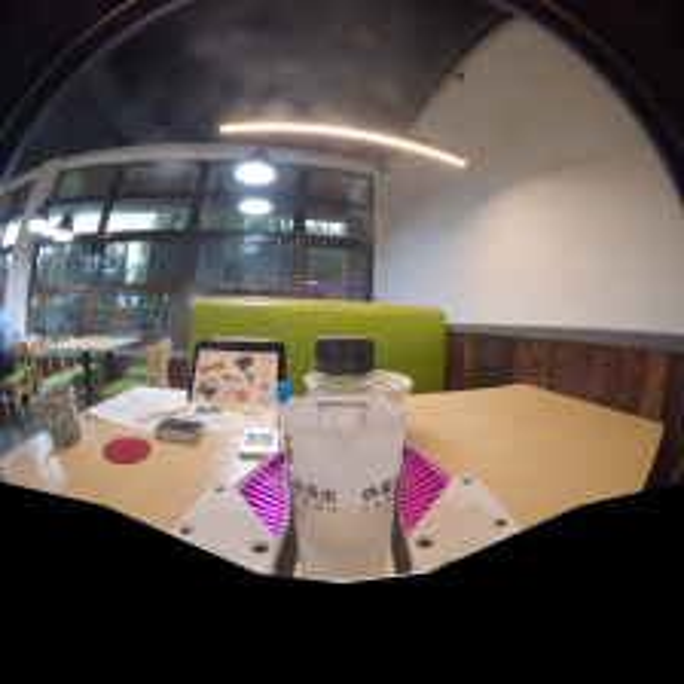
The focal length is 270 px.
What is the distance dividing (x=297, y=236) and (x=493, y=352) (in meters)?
2.66

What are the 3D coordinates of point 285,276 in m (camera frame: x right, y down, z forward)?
(-0.684, -0.754, 3.028)

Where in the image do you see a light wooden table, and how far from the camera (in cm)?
[535,444], 36.0 cm

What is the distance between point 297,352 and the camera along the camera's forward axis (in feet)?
3.87

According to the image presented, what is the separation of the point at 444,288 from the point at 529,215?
3.084 feet

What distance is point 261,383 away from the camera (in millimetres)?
620

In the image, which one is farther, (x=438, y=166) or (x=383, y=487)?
(x=438, y=166)

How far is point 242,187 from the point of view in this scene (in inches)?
108.67

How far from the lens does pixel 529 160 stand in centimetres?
87.0

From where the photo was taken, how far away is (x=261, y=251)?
115.44 inches

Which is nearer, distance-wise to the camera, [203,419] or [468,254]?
[203,419]

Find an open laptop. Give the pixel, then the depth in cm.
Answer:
(233, 374), 62.0 cm

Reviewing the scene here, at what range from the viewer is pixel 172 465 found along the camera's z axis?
0.28m

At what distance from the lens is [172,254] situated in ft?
8.40

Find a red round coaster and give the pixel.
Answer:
(126, 450)

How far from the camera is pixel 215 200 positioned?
267.0 centimetres

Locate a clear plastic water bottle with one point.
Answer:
[343,474]

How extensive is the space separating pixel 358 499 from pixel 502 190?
5.509ft

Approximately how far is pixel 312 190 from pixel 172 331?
2.43 m

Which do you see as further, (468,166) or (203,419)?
(468,166)

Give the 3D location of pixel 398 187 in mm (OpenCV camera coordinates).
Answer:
(607, -1693, 2568)
